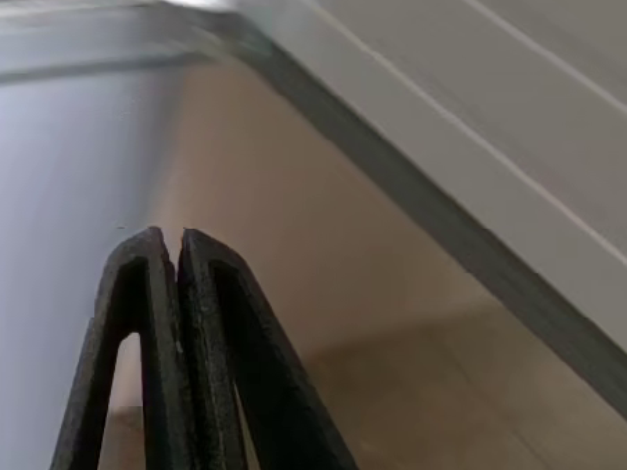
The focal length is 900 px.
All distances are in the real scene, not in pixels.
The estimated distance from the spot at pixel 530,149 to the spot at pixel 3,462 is 77.0 centimetres.
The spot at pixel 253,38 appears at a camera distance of 57.3 centimetres.
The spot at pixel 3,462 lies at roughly 99.7 centimetres from the camera.
